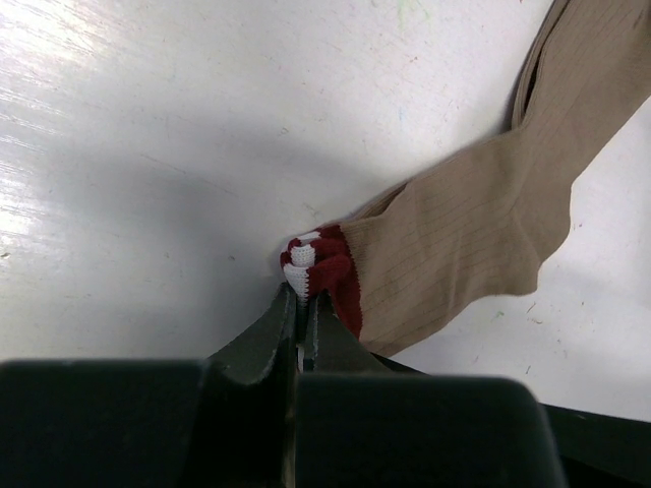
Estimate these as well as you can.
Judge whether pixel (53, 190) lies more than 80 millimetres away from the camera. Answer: Yes
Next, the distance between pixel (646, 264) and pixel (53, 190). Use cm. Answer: 39.4 centimetres
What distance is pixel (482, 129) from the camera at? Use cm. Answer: 18.4 centimetres
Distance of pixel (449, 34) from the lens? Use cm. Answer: 15.9 centimetres
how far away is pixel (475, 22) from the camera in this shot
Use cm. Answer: 16.4 centimetres
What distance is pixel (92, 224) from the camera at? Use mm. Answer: 118 millimetres
